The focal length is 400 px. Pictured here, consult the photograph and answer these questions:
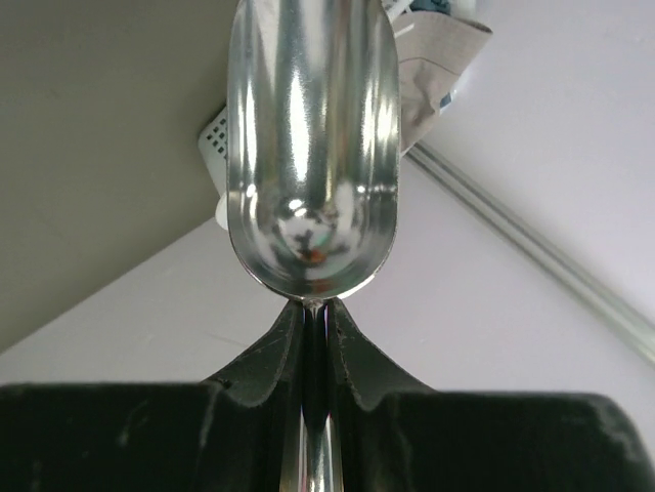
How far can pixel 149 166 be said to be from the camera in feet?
1.36

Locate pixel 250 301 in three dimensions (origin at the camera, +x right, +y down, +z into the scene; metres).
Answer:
(-0.106, 0.072, 0.551)

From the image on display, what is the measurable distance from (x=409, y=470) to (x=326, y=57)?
10.0 centimetres

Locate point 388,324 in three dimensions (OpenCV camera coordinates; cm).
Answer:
(8.4, 10.3, 55.6)

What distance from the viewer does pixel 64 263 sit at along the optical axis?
16.75 inches

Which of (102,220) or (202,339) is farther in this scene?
(202,339)

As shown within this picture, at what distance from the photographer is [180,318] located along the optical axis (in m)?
0.53

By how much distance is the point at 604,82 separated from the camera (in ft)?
1.43

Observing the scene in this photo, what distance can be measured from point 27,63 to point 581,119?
0.55 m

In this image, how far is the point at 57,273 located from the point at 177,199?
150mm

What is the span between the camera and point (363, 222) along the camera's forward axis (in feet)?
0.38

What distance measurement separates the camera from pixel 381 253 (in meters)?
0.12

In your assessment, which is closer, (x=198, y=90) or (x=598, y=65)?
(x=198, y=90)

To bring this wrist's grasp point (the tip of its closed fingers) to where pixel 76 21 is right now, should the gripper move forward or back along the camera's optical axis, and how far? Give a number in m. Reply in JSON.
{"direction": "forward", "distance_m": 0.127}

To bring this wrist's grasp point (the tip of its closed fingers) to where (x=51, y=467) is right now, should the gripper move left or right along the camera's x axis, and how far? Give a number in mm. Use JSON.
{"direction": "left", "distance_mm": 17}

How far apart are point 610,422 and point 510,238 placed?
651 mm

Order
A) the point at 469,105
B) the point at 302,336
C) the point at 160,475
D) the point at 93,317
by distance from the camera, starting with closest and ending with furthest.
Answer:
the point at 160,475
the point at 302,336
the point at 93,317
the point at 469,105

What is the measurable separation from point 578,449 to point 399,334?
53.5 centimetres

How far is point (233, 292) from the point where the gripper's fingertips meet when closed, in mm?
426

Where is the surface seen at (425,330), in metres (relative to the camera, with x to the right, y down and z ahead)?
(0.136, 0.112, 0.556)

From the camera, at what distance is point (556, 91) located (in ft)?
1.57

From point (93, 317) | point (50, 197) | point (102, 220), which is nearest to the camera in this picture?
point (50, 197)

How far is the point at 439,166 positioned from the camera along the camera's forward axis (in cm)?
67.3

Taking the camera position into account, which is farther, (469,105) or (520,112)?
(469,105)

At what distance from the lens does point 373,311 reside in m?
0.56

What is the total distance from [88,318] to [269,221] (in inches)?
19.34

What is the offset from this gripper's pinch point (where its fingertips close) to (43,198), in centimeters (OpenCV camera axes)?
(-25.0, -6.6, 20.5)
